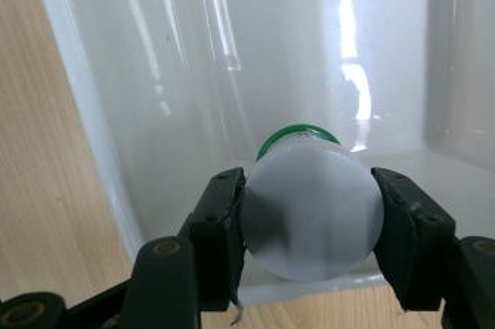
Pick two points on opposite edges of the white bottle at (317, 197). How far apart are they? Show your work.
Actual span ≈ 3.9 cm
Opposite edges: (259, 260), (355, 157)
Apparent span = √((355 − 259)² + (260 − 157)²) = 141 px
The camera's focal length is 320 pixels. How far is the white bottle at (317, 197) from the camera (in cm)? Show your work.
Depth = focal length × actual span ÷ apparent span = 320 × 3.9 ÷ 141 = 8.9 cm
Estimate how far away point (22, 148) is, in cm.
22.3
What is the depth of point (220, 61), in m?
0.20
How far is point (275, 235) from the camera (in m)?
0.09
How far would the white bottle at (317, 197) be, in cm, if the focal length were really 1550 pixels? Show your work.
Depth = focal length × actual span ÷ apparent span = 1550 × 3.9 ÷ 141 = 42.9 cm
